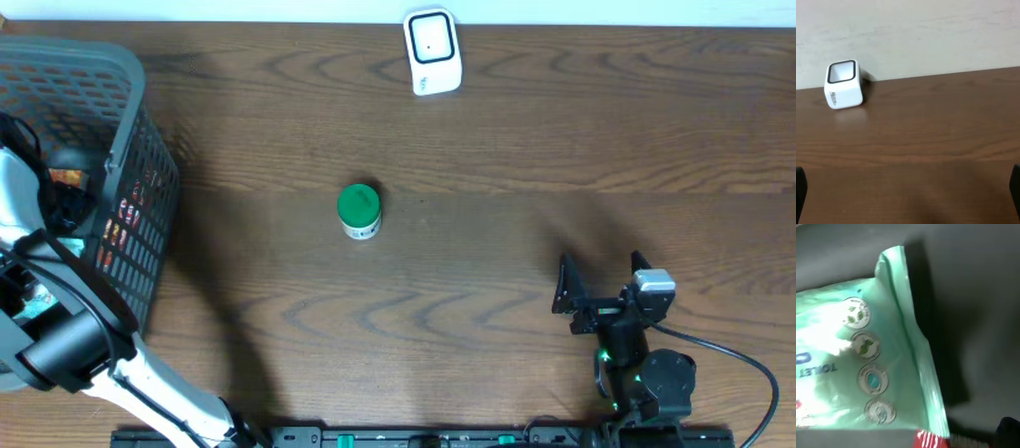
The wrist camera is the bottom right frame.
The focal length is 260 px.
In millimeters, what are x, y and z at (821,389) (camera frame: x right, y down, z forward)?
(-41, 25, 118)

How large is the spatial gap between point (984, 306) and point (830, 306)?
7.0 centimetres

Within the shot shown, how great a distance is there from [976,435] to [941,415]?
3.1cm

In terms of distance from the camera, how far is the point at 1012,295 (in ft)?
0.41

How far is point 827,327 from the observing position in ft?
0.38

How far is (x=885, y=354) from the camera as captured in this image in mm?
115

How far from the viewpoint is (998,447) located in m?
0.10

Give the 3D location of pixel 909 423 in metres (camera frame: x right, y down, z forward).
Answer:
(0.000, 0.040, 0.120)

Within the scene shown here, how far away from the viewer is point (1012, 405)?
5.21 inches

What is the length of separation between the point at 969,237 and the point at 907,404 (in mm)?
80

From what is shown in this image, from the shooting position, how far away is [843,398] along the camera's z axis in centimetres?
11.8

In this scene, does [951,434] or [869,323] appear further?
[951,434]

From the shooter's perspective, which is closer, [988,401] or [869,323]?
[869,323]

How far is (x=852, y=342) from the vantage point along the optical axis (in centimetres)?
11.4

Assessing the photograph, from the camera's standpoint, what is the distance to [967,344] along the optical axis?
13.0cm

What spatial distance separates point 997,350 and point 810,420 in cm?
9.6

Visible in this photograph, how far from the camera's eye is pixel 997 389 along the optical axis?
0.13 metres

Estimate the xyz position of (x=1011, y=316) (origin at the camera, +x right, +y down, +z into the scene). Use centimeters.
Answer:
(4.6, -0.9, 12.6)
